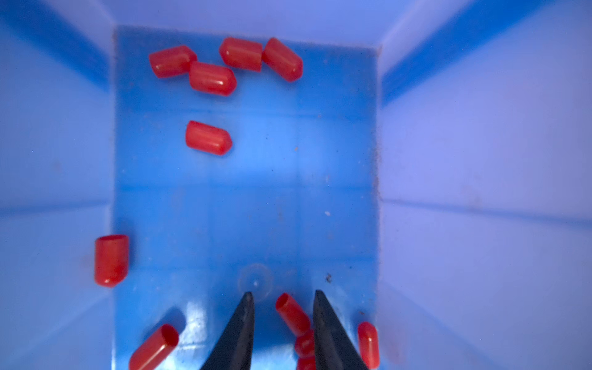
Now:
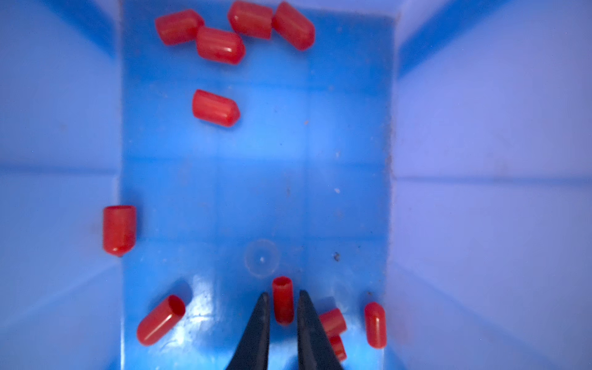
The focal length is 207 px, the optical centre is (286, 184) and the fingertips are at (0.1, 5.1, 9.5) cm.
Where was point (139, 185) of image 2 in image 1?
[132, 213]
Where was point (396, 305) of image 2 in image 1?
[388, 323]
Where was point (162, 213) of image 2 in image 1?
[155, 241]
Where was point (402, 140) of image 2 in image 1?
[387, 164]
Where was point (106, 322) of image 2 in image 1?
[96, 356]
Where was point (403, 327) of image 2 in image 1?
[394, 347]
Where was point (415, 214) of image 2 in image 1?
[402, 236]
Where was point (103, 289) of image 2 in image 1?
[94, 322]
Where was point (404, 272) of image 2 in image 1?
[393, 291]
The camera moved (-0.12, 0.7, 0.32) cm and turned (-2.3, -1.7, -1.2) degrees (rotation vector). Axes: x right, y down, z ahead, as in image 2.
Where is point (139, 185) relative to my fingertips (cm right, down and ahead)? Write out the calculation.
Same point in image 1: (132, 213)
Lens distortion: small, but non-square pixels can throw off triangulation
Depth by eye ≈ 9.3 cm
Right of the camera = (x − centre x) × depth / focal length = (139 − 286) × 9.3 / 207 = -6.6 cm
Down from the camera = (y − centre y) × depth / focal length = (185 − 184) × 9.3 / 207 = 0.0 cm
Offset = (right, down, depth) − fingertips = (-6.6, 0.0, 9.3) − (0.1, 5.1, 9.5) = (-6.7, -5.1, -0.2) cm
Between the fingers? no
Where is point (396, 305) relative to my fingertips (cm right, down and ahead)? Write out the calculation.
Same point in image 1: (388, 323)
Lens distortion: small
Corrected for the turn = (388, 323) rotated by (2.3, 1.7, 1.2) degrees = (390, 315)
Shift in y = 315 − 305 = 10 px
Pixels from centre = 315 − 184 = 131 px
Depth = (focal length × move down − pixels from centre × move ahead) / shift = (207 × 0.7 − 131 × 0.32) / 10 = (144.9 − 41.92) / 10 = 102.98 / 10 = 10.3 cm
Right of the camera ≈ 5.5 cm
Down from the camera ≈ 5.6 cm
Offset = (right, down, depth) − fingertips = (5.5, 5.6, 10.3) − (0.1, 5.1, 9.5) = (5.4, 0.5, 0.8) cm
Between the fingers? no
